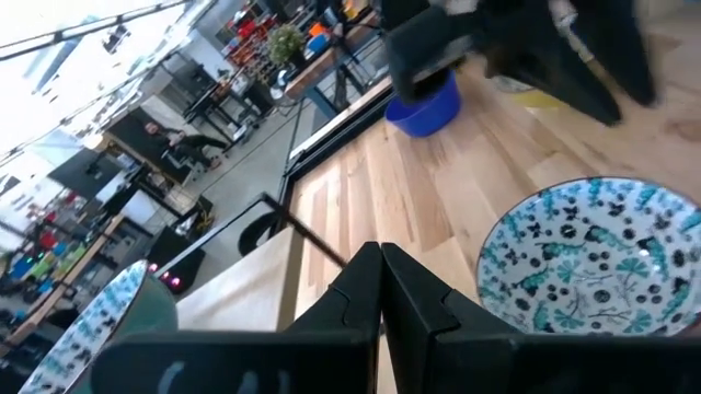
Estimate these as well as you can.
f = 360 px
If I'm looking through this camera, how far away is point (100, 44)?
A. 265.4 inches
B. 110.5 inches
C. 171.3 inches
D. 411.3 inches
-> C. 171.3 inches
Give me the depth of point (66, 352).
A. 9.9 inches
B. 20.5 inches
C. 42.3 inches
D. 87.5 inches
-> A. 9.9 inches
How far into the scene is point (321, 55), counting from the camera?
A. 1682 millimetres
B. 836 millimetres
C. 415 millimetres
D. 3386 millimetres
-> A. 1682 millimetres
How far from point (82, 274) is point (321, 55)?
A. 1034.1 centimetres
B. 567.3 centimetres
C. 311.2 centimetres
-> C. 311.2 centimetres
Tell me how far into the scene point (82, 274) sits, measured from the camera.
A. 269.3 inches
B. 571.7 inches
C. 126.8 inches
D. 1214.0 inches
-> C. 126.8 inches
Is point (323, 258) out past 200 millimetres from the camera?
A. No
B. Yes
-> B. Yes
